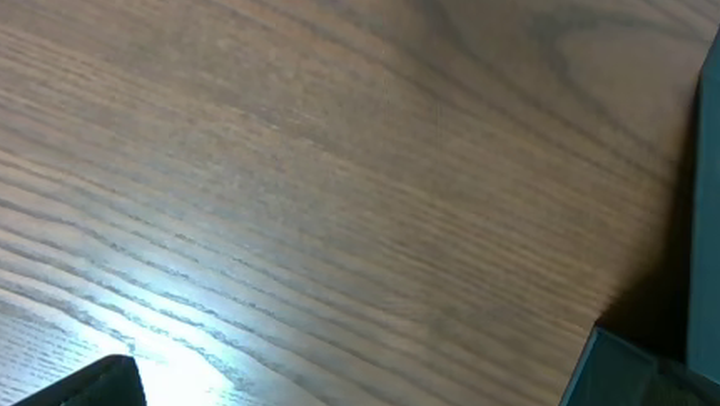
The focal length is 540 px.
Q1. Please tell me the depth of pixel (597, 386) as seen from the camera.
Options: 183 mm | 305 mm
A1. 305 mm

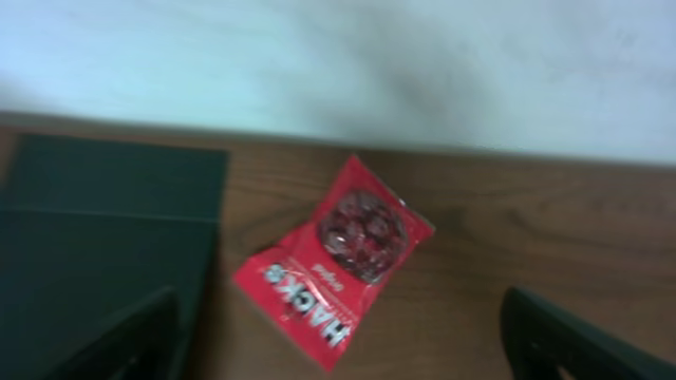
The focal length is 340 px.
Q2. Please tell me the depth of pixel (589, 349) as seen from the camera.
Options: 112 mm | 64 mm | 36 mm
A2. 64 mm

